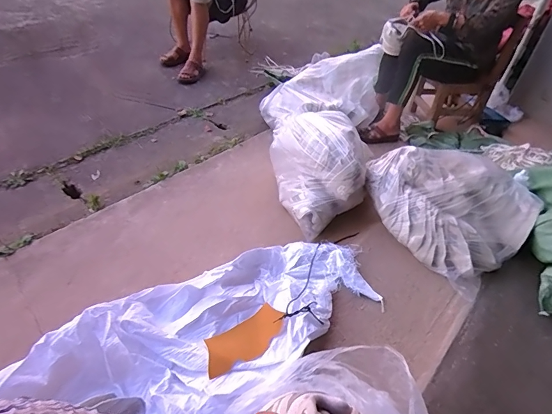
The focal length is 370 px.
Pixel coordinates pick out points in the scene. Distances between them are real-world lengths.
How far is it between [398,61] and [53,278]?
1.69 meters

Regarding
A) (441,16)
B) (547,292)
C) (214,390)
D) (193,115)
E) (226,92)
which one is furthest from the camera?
(226,92)

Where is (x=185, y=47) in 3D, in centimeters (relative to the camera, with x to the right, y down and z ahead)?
(-62.0, -109.4, 256.8)

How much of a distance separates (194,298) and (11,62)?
7.257 ft

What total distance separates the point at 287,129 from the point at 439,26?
35.49 inches

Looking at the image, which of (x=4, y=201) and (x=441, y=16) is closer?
(x=4, y=201)

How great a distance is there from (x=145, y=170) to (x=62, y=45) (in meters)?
1.38

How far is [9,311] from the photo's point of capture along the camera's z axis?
3.417ft

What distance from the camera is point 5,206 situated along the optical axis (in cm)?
143.0

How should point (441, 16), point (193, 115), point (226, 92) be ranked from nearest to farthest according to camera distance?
point (441, 16), point (193, 115), point (226, 92)

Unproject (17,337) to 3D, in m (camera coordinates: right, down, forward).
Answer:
(-0.702, 0.355, 1.017)

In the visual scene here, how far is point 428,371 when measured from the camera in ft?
3.17

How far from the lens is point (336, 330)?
102.9cm

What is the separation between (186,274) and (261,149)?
78.8 cm

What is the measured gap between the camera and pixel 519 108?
7.243 feet

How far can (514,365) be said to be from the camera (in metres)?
0.98

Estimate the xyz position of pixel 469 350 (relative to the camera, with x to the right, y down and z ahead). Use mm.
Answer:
(526, 389, 1016)

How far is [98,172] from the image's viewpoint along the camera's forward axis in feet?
5.24

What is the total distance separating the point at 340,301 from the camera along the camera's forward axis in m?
1.10

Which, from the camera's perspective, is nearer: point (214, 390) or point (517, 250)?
point (214, 390)

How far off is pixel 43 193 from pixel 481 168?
1.66m

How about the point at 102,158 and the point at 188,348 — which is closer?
the point at 188,348

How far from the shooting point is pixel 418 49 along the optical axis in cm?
170.0
